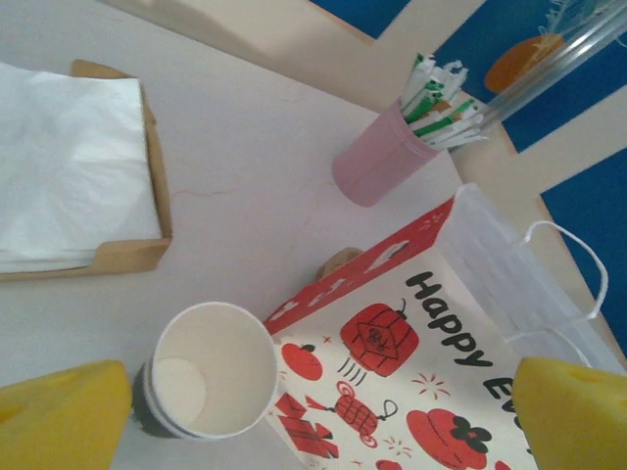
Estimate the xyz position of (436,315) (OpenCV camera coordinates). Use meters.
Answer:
(0.070, 0.047, 0.221)

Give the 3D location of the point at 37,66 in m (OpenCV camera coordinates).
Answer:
(-0.305, -0.186, 0.420)

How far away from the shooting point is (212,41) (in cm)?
63.7

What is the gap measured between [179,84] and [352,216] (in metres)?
0.319

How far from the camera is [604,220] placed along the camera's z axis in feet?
2.419

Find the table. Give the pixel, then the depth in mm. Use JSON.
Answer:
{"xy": [255, 127], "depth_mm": 584}

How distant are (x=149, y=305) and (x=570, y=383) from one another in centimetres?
36.4

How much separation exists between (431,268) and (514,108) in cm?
85.8

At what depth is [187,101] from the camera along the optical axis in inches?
20.79

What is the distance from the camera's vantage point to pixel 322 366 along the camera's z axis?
296 millimetres

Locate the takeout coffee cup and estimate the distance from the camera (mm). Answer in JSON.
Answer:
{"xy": [214, 367], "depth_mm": 331}

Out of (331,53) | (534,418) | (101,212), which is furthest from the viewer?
(331,53)

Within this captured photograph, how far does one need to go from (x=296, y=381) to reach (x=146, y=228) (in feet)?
0.667

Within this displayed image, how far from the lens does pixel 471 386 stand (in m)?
0.228

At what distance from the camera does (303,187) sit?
0.585 meters

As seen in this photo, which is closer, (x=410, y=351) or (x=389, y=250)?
(x=410, y=351)

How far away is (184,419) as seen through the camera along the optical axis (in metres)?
0.323

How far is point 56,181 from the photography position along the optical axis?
0.349 m

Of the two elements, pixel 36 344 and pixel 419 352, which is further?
pixel 36 344

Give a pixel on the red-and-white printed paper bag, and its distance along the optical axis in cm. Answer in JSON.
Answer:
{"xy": [421, 362], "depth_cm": 24.0}
